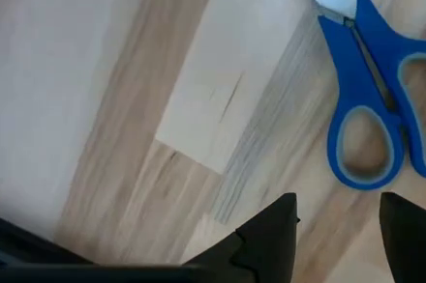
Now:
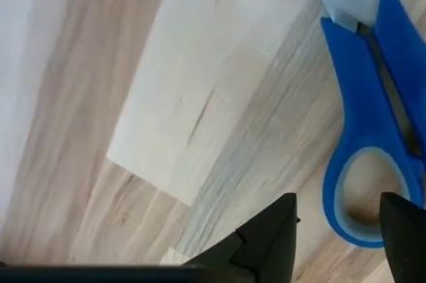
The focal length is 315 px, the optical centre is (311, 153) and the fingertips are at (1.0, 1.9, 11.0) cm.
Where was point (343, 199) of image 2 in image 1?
[343, 152]
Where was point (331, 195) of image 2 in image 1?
[334, 150]
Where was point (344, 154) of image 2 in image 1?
[341, 114]
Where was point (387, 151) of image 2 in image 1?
[373, 109]
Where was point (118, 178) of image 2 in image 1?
[163, 155]
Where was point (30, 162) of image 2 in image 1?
[90, 151]
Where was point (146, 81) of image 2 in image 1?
[190, 74]
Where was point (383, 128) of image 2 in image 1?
[368, 93]
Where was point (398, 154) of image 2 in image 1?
[381, 111]
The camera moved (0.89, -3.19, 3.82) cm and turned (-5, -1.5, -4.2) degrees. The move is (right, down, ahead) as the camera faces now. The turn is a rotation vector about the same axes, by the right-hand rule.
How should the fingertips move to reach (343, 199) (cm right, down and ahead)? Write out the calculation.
Match in image 1: (343, 152)
Lens distortion: small
With the camera's turn undone = (343, 152) rotated by (5, 1.5, 4.2) degrees = (352, 127)
Disparity in y = 127 - 199 = -72 px
Pixels from centre = 127 - 153 = -26 px
Depth = (focal length * move down - pixels from centre * move ahead) / disparity = (315 * (-3.19) - (-26) * 3.82) / (-72) = (-1004.85 - (-99.32)) / (-72) = -905.53 / (-72) = 12.6 cm
Right of the camera = (x - centre x) * depth / focal length = (343 - 311) * 12.6 / 315 = 1.3 cm
Down from the camera = (y - centre y) * depth / focal length = (199 - 153) * 12.6 / 315 = 1.8 cm
From the fingertips = (right, down, depth) - fingertips = (1.3, 1.8, 12.6) - (1.0, 1.9, 11.0) = (0.3, -0.1, 1.6) cm
Is that point where the fingertips would close? maybe
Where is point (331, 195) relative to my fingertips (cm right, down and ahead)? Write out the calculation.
Match in image 1: (334, 150)
Lens distortion: small
With the camera's turn undone = (334, 150) rotated by (5, 1.5, 4.2) degrees = (344, 124)
Disparity in y = 124 - 195 = -71 px
Pixels from centre = 124 - 153 = -29 px
Depth = (focal length * move down - pixels from centre * move ahead) / disparity = (315 * (-3.19) - (-29) * 3.82) / (-71) = (-1004.85 - (-110.78)) / (-71) = -894.07 / (-71) = 12.6 cm
Right of the camera = (x - centre x) * depth / focal length = (331 - 311) * 12.6 / 315 = 0.8 cm
Down from the camera = (y - centre y) * depth / focal length = (195 - 153) * 12.6 / 315 = 1.7 cm
From the fingertips = (right, down, depth) - fingertips = (0.8, 1.7, 12.6) - (1.0, 1.9, 11.0) = (-0.2, -0.2, 1.6) cm
Is that point where the fingertips would close? no
